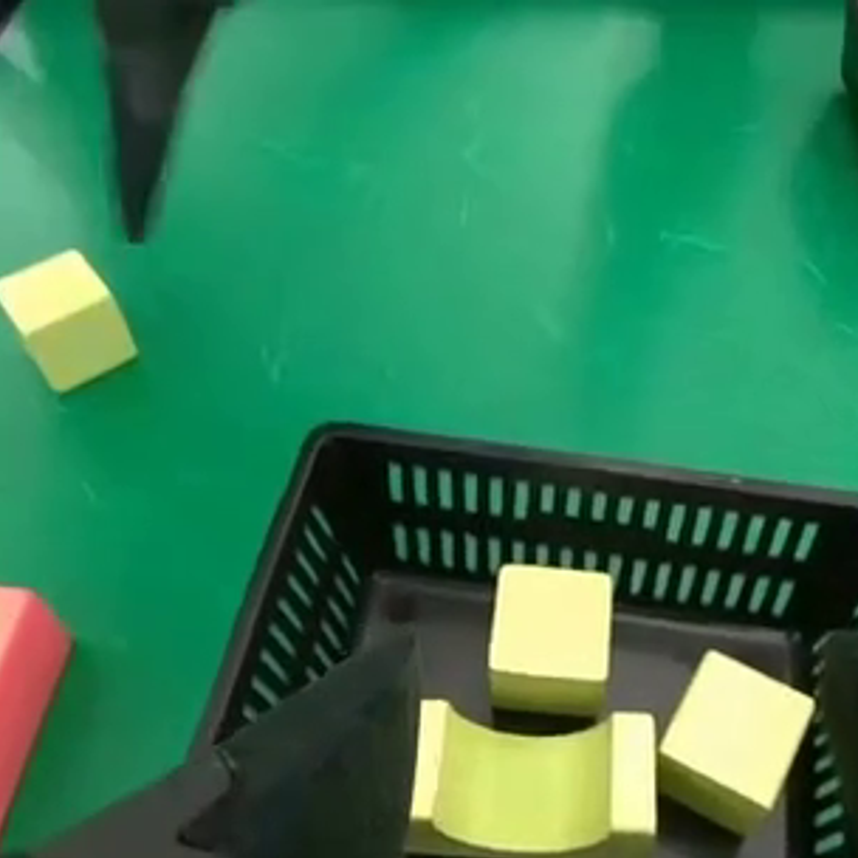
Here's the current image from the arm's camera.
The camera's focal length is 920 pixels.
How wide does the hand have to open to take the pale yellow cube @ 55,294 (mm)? Something like 30 mm.
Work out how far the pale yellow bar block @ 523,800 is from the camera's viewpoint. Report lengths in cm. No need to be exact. Maybe 22 cm.
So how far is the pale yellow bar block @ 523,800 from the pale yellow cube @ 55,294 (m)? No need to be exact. Roughly 0.22 m.
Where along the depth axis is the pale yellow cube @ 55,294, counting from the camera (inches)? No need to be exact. Approximately 12 in.
